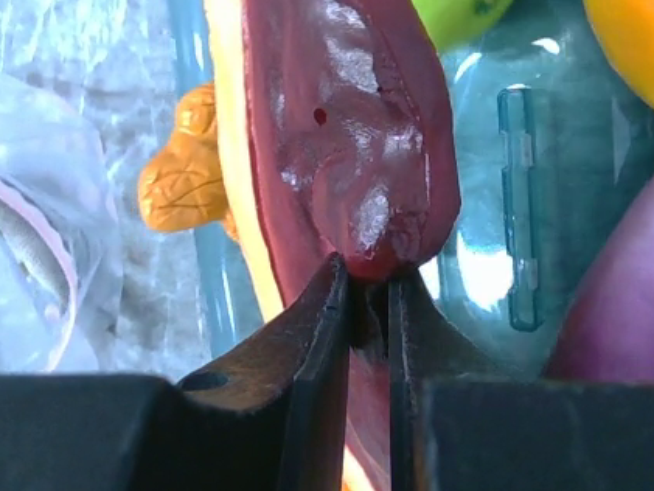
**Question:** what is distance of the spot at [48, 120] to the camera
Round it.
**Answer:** 50 cm.

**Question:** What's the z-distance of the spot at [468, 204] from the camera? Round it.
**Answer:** 28 cm.

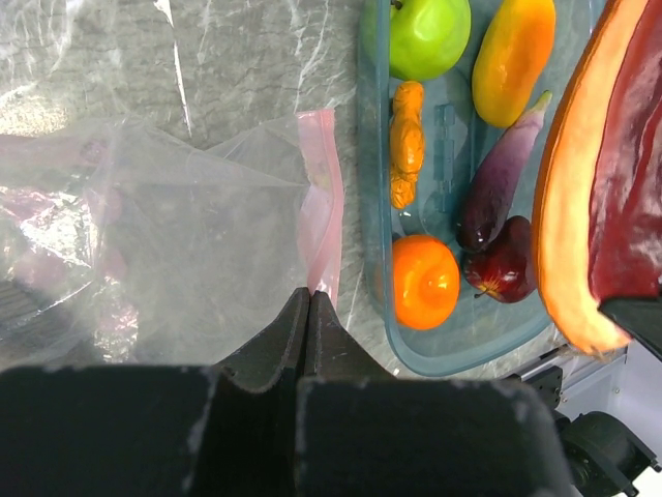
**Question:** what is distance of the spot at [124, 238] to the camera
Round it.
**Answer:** 28 cm.

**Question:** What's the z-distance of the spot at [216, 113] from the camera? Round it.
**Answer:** 29 cm.

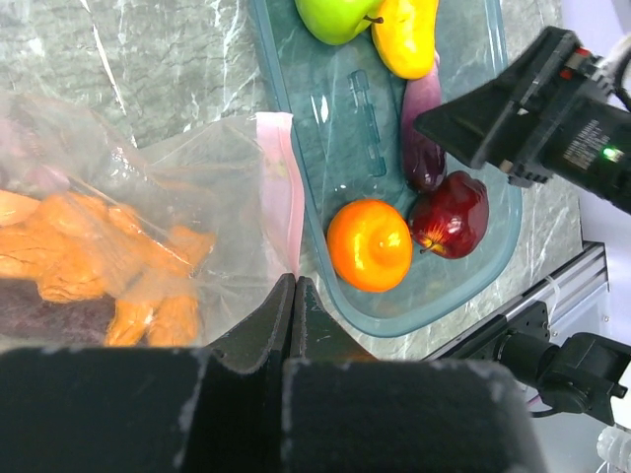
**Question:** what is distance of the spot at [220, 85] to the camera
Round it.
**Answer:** 32 cm.

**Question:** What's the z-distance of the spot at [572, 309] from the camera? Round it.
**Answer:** 62 cm.

